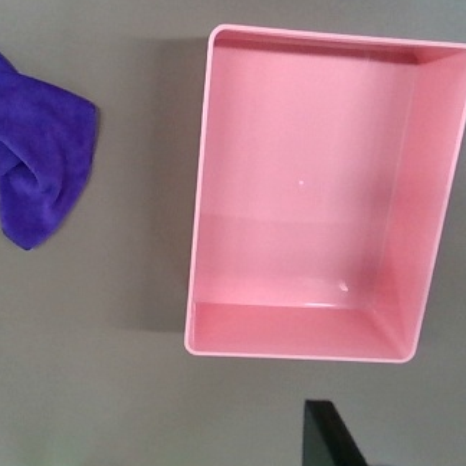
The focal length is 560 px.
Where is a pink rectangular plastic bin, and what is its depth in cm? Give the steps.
Location: (332, 133)
Endpoints: (197, 188), (445, 208)
Apparent span = √((445 − 197)² + (208 − 188)²) = 249 px
Physical span ≈ 24.9 cm
Depth = focal length × physical span ÷ apparent span = 560 × 24.9 ÷ 249 = 56.0 cm
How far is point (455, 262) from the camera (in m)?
0.650
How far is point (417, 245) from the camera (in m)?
0.564
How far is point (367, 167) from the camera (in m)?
0.609
